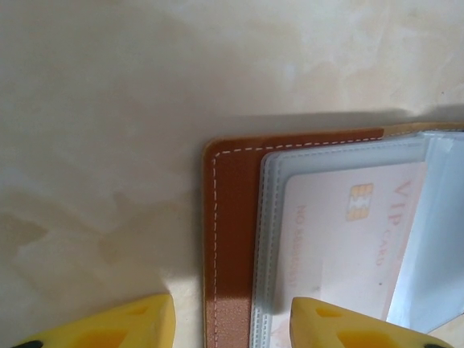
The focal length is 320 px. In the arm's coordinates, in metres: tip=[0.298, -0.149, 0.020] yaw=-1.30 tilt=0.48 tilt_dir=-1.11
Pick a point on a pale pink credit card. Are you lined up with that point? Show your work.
Pale pink credit card: at (339, 241)
Where the gripper would land: (229, 307)
Offset right in the image: about 0.035 m
Offset up in the image: about 0.017 m
Image right, in the arm's axes = (cos(yaw), sin(yaw)) = (cos(-1.30), sin(-1.30)) = (0.267, -0.964)
Image up, in the arm's axes = (-sin(yaw), cos(yaw)) = (0.964, 0.267)
Move = offset right * image right + offset up * image up = 0.035 * (0.267, -0.964) + 0.017 * (0.964, 0.267) = (0.026, -0.029) m
Goal = tip + move = (0.298, -0.149) + (0.026, -0.029) = (0.324, -0.178) m
Distance to move = sqrt(0.026^2 + (-0.029)^2) = 0.039 m
Lined up (within 0.02 m)? 0.039 >= 0.02, so no
